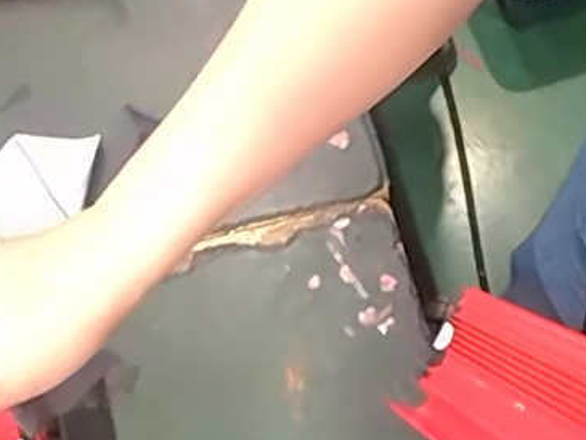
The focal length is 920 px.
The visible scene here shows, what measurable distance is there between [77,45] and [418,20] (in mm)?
359

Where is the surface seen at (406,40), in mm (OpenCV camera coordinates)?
(47, -73, 377)

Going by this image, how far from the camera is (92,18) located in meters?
0.674

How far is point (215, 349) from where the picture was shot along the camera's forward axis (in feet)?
1.848

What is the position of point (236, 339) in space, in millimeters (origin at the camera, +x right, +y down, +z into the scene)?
(-33, 73, 566)

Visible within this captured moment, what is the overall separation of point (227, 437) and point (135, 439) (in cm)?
5.2

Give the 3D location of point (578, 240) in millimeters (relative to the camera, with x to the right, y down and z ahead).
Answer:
(181, 13, 565)

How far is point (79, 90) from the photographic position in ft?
2.147

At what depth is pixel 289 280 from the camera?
57.6cm

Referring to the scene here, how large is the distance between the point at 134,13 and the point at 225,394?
29.0cm

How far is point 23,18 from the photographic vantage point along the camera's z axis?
2.223ft

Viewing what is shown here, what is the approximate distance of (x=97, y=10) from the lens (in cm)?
67.5

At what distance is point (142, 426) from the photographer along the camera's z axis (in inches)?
21.35

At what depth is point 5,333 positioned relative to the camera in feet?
1.054

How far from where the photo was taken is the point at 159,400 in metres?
0.550
